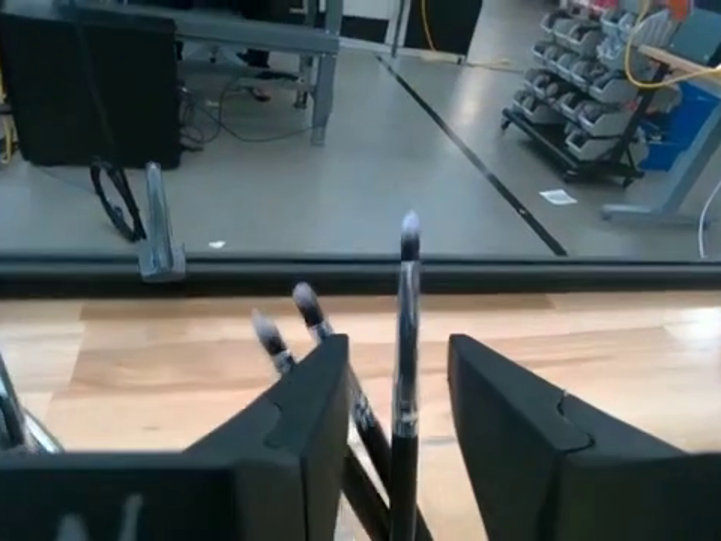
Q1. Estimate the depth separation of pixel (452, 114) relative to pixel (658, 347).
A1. It's 3.3 m deeper.

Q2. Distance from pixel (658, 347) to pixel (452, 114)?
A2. Just about 3.5 m.

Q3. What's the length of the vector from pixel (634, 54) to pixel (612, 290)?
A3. It comes to 2.6 m.

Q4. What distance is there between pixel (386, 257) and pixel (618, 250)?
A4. Somewhere around 2.3 m.

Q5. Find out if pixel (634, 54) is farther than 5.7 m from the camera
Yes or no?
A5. No.

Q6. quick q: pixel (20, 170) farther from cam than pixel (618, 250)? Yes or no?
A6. No.

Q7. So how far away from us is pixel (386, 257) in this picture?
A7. It's roughly 0.3 m from the lens.

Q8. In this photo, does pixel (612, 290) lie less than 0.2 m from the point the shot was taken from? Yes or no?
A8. No.

